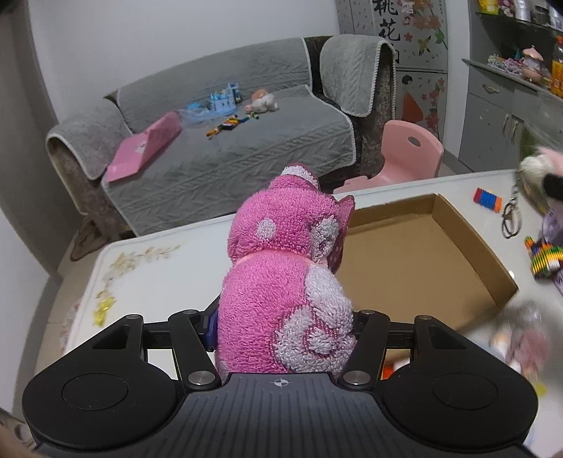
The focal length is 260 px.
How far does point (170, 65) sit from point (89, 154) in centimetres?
76.1

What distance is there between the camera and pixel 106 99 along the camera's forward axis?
114.0 cm

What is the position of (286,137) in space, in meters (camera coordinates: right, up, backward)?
(0.025, 0.415, -1.002)

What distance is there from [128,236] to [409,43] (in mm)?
1742

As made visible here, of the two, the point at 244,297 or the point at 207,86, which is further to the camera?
the point at 207,86

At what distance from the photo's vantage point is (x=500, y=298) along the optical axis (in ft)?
0.855

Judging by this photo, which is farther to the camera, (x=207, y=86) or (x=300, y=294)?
(x=207, y=86)

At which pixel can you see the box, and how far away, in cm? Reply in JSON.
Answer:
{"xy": [415, 261], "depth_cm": 35.3}

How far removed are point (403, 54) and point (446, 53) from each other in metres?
0.302

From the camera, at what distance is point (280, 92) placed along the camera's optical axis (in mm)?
1296

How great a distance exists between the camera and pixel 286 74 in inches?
50.15

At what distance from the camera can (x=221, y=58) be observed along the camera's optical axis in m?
1.195

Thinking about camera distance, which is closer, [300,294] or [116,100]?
[300,294]

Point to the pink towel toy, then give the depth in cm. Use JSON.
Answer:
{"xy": [281, 299], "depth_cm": 9.6}

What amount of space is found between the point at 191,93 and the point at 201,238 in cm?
120.4

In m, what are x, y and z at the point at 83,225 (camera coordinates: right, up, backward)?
(-1.441, 0.113, -1.531)

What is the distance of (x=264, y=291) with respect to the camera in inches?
4.00

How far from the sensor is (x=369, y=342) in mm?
82

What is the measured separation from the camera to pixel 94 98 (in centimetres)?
121.7
